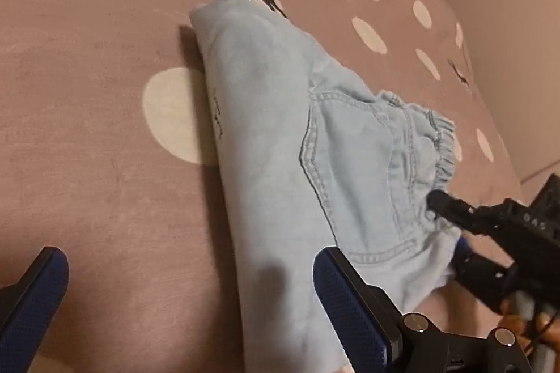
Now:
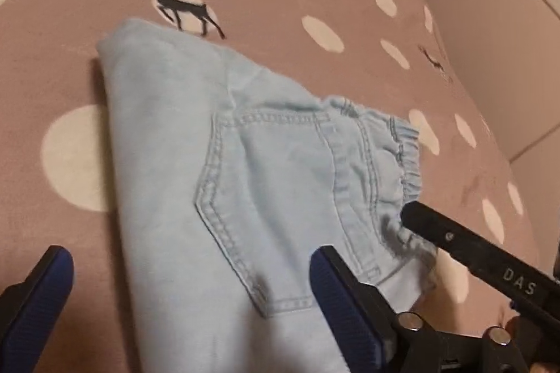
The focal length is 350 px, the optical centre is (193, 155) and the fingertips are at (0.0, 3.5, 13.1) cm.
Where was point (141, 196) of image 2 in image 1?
[252, 149]
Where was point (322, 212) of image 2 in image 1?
[381, 183]
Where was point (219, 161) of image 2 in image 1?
[316, 126]
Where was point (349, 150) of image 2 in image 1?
[401, 133]
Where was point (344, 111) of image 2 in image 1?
[392, 104]
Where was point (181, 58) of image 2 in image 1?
[281, 34]
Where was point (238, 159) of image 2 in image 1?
[323, 128]
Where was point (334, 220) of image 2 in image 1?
[387, 192]
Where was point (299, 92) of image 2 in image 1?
[360, 83]
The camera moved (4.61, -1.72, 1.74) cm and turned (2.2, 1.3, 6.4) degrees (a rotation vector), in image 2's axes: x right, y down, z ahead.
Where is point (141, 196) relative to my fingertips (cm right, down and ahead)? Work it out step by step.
In image 1: (252, 149)
Lens distortion: small
Corrected for the turn = (252, 149) rotated by (-2.2, -1.3, -6.4) degrees = (244, 156)
Parallax in x = 244 - 141 = 103 px
Pixels from centre = 244 - 193 = 51 px
Depth = (focal length * move right - pixels from centre * move ahead) / parallax = (350 * 4.61 - 51 * 1.74) / 103 = (1613.5 - 88.74) / 103 = 1524.76 / 103 = 14.8 cm
Right of the camera = (x - centre x) * depth / focal length = (141 - 193) * 14.8 / 350 = -2.2 cm
Down from the camera = (y - centre y) * depth / focal length = (196 - 155) * 14.8 / 350 = 1.7 cm
From the fingertips = (right, down, depth) - fingertips = (-2.2, 1.7, 14.8) - (0.0, 3.5, 13.1) = (-2.2, -1.8, 1.7) cm
Would the fingertips close on that exact spot? no
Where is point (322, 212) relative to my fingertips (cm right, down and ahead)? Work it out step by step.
In image 1: (381, 183)
Lens distortion: too large to triangulate
Estimated depth ~ 18.8 cm
Right of the camera ~ 7.3 cm
Down from the camera ~ 3.2 cm
From the fingertips = (right, down, depth) - fingertips = (7.3, 3.2, 18.8) - (0.0, 3.5, 13.1) = (7.3, -0.3, 5.7) cm
Would the fingertips close on that exact spot? no
